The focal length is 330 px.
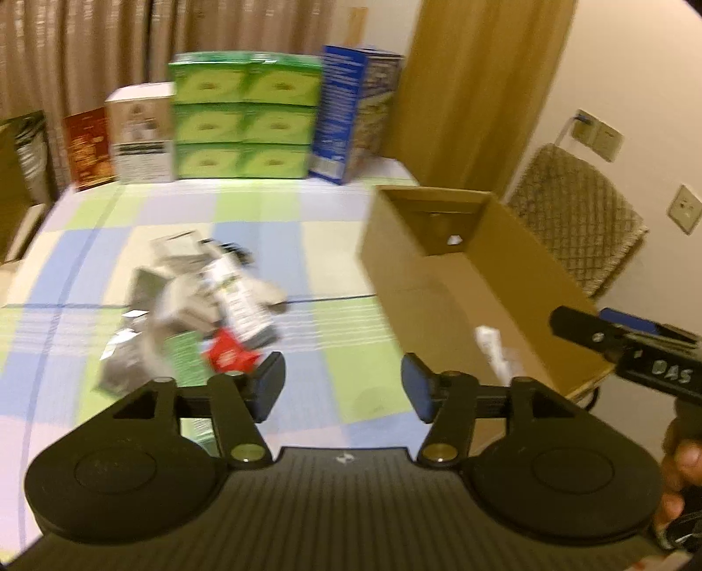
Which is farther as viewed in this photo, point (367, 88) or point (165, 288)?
point (367, 88)

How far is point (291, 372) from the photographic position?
351 mm

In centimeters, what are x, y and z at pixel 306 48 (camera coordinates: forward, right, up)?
(123.6, -17.9, 105.8)

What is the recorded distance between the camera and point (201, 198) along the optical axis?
0.549 m

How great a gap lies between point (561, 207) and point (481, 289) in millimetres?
493

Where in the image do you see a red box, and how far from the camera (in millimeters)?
(88, 147), 447 millimeters

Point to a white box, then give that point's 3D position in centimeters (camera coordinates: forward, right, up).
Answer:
(141, 134), at (47.8, -37.8, 26.7)

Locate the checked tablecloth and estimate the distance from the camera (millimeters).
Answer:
[316, 246], 512 millimeters

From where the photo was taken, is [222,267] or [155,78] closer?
[222,267]

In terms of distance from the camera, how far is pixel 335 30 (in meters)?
1.087

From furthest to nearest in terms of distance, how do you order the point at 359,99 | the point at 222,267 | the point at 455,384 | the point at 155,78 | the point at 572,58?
the point at 155,78 > the point at 572,58 > the point at 359,99 > the point at 222,267 > the point at 455,384

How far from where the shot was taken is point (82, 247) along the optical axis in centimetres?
40.4

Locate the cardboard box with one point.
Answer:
[443,281]

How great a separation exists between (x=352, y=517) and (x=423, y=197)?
1.466 ft

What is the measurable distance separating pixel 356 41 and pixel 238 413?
1.132 meters

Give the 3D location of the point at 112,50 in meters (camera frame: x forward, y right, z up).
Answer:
(0.881, -1.010, 0.990)

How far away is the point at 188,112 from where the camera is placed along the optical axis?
1.581ft

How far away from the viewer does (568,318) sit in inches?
6.38

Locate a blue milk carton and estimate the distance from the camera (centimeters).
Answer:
[353, 112], 55.0 centimeters

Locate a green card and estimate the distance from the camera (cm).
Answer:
[187, 358], 27.3 cm

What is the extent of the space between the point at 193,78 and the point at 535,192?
90.9cm

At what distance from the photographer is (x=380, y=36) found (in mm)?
738

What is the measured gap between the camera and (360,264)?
0.494 meters
